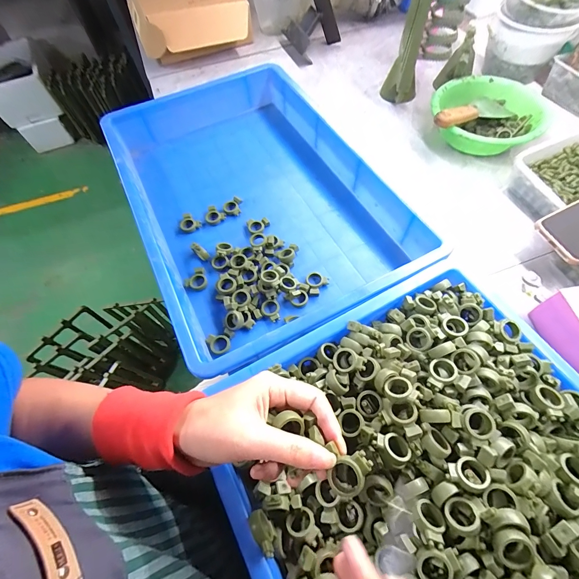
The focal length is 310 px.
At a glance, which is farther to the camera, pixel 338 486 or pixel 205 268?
pixel 205 268

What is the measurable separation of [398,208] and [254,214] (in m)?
0.241

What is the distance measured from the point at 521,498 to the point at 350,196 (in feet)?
1.536

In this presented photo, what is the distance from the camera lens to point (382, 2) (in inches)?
31.31

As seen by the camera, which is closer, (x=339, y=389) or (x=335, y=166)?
(x=339, y=389)

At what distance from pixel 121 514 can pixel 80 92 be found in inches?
95.88

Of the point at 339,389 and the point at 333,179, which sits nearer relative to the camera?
the point at 339,389

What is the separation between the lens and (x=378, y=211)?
51.8 cm

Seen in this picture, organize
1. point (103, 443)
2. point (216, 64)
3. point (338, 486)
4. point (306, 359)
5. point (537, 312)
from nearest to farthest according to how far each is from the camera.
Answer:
point (338, 486) < point (103, 443) < point (306, 359) < point (537, 312) < point (216, 64)

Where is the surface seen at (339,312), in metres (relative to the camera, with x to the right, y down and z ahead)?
(0.060, 0.028, 0.375)

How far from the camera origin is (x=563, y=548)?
0.240 m

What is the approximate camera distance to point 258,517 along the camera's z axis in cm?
27.8

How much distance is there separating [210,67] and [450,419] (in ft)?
3.094

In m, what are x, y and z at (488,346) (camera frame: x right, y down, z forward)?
(0.217, 0.062, 0.339)

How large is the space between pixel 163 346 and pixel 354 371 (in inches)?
38.52

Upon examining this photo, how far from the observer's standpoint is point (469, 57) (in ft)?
2.043

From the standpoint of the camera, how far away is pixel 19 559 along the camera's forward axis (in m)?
0.164

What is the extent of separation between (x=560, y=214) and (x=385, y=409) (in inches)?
15.76

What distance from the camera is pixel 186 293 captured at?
1.558 ft

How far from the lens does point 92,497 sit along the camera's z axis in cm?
24.3

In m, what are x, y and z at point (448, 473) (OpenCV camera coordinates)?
(0.139, 0.162, 0.274)

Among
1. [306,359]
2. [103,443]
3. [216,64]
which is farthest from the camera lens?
[216,64]

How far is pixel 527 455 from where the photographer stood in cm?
27.1
